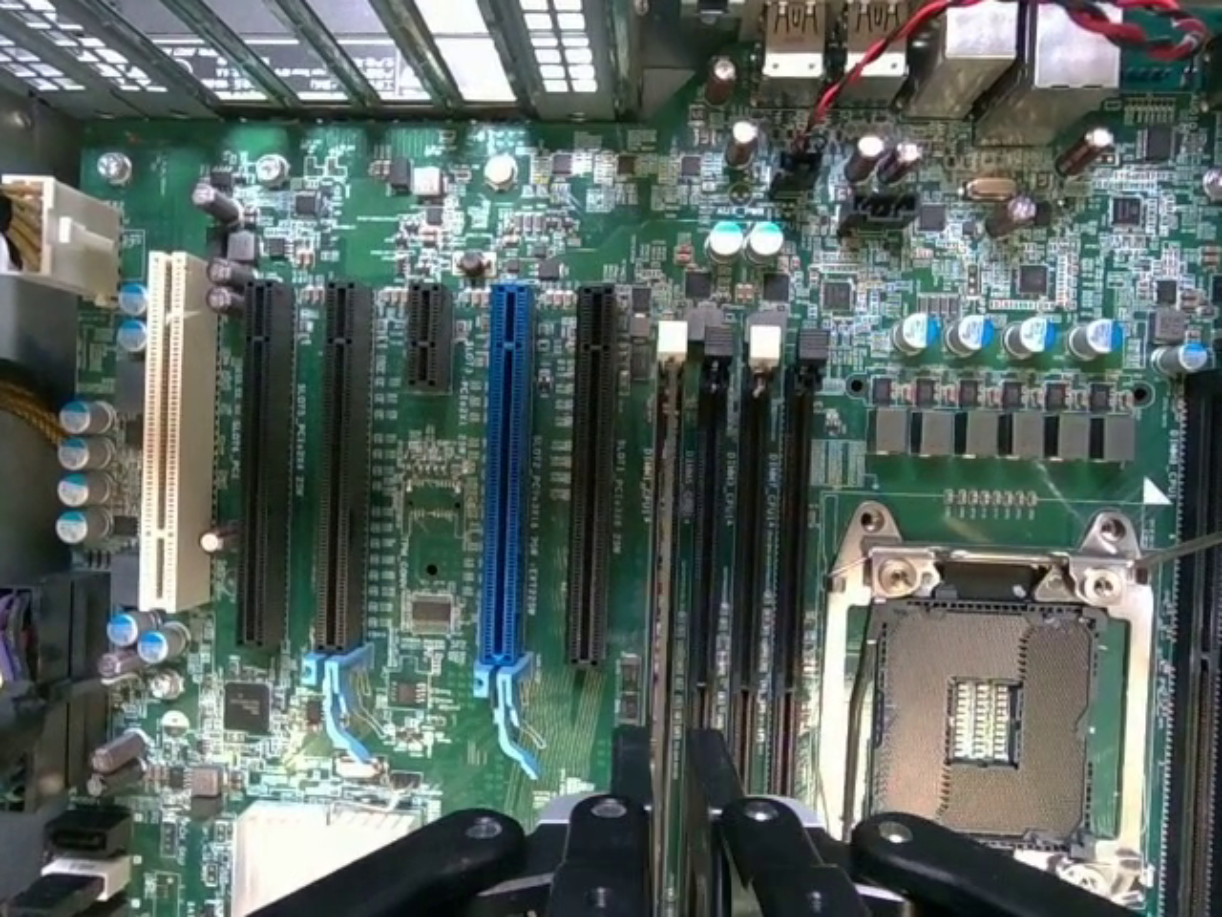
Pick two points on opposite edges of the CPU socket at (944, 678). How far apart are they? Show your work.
True span ~ 7.7 cm
Endpoints: (822, 673), (1148, 687)
Apparent span = sqrt((1148 - 822)**2 + (687 - 673)**2) = 326 px
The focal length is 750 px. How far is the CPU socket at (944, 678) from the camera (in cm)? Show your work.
Distance = focal length * true span / apparent span = 750 * 7.7 / 326 = 17.7 cm
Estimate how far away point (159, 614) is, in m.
0.191
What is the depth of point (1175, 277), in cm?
17.6
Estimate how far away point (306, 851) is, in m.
0.183
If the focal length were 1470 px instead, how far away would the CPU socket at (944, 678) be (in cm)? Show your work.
Distance = focal length * true span / apparent span = 1470 * 7.7 / 326 = 34.7 cm
